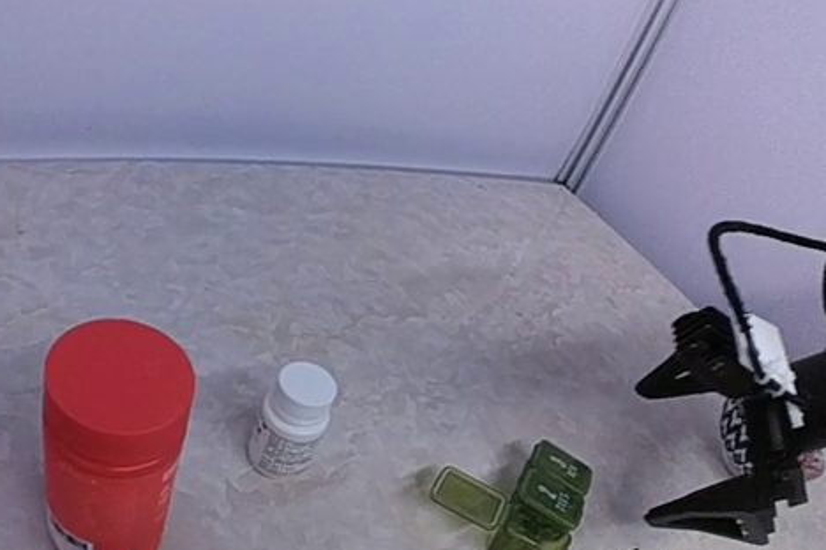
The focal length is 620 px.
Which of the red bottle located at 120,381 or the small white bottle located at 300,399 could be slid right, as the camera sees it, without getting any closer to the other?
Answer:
the small white bottle
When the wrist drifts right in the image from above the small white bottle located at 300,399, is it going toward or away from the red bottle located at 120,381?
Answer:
away from
